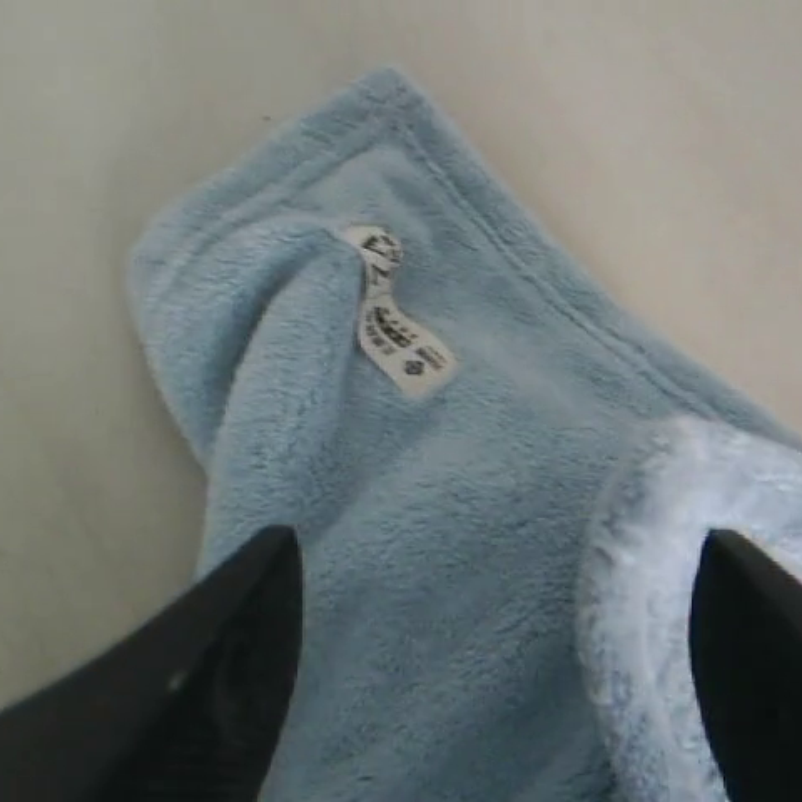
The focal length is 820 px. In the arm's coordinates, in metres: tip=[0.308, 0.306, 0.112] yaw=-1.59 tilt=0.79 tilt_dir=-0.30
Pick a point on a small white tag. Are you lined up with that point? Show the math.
Small white tag: pixel (408, 351)
Where the gripper would land if lowered straight down: (393, 634)
Error right in the picture: about 0.000 m
Error up in the picture: about 0.081 m
Picture right, in the arm's axes = (cos(yaw), sin(yaw)) = (cos(-1.59), sin(-1.59)) = (-0.019, -1.000)
Picture up, in the arm's axes = (-sin(yaw), cos(yaw)) = (1.000, -0.019)
Move = error right * picture right + error up * picture up = 0.000 * (-0.019, -1.000) + 0.081 * (1.000, -0.019) = (0.081, -0.002) m
New position = tip + move = (0.308, 0.306) + (0.081, -0.002) = (0.389, 0.304) m
Length of the move = sqrt(0.081^2 + (-0.002)^2) = 0.081 m
Lined up (within 0.02 m)? 0.081 >= 0.02, so no
